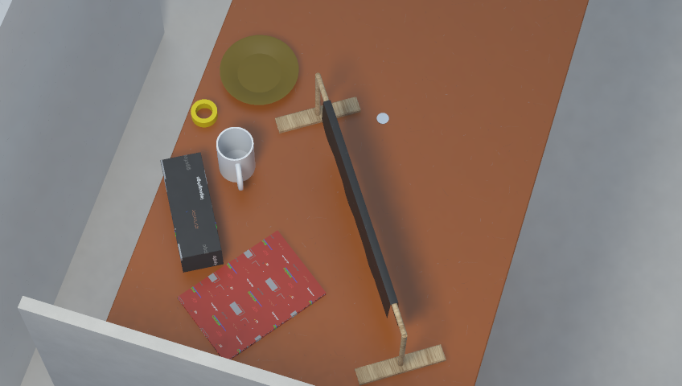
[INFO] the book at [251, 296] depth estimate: 10.1 ft
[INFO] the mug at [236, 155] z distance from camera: 10.5 ft
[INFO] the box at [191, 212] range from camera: 10.1 ft
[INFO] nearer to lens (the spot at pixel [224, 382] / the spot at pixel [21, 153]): The spot at pixel [224, 382]
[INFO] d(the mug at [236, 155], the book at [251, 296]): 0.9 ft
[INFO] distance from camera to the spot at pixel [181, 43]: 13.6 ft
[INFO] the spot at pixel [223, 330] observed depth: 10.0 ft
